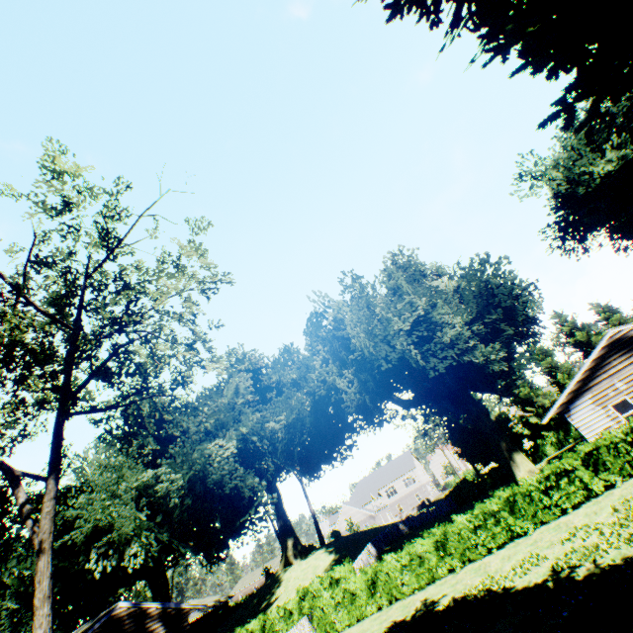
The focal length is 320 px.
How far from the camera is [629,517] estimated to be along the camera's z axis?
10.9 m

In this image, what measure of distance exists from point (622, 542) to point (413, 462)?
7114 centimetres

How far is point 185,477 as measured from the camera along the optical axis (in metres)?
27.4

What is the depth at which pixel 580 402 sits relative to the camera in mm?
19062

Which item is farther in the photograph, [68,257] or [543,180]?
[543,180]

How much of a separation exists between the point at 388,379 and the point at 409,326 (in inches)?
328

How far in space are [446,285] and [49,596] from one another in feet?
101

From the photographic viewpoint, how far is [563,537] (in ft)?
40.5

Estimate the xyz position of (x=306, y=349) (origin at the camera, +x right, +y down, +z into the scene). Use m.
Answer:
(-1.69, 5.39, 51.50)

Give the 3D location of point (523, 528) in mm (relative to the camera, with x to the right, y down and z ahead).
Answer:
(10127, 10369, 15469)

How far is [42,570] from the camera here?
1155 cm

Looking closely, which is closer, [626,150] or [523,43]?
[523,43]

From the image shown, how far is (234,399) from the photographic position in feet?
129

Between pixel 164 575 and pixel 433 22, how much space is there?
44.0 meters

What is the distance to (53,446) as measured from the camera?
1323 cm

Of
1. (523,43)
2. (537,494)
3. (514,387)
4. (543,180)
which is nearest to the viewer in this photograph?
(523,43)

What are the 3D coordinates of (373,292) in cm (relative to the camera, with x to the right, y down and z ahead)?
(672, -286, 3741)

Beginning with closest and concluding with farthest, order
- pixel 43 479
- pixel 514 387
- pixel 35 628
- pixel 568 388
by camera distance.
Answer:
pixel 35 628 → pixel 43 479 → pixel 568 388 → pixel 514 387

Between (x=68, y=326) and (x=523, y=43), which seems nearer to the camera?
(x=523, y=43)

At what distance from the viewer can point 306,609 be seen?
728 inches

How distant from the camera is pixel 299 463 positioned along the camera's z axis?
1780 inches

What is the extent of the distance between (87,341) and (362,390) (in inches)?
841

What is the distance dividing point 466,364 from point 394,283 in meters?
13.2
